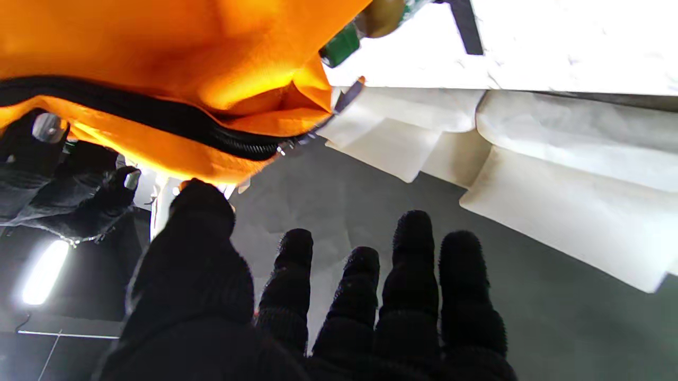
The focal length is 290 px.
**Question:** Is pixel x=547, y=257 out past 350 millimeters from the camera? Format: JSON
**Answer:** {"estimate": true}

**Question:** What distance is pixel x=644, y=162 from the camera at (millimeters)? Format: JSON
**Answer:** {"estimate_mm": 428}

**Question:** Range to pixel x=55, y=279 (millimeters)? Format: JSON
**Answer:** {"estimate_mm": 2704}

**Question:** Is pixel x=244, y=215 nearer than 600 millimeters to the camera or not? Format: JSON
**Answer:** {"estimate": false}

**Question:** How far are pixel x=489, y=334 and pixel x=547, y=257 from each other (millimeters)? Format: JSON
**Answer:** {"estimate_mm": 496}

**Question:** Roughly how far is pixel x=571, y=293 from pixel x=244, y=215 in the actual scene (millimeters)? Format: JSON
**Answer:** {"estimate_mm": 880}

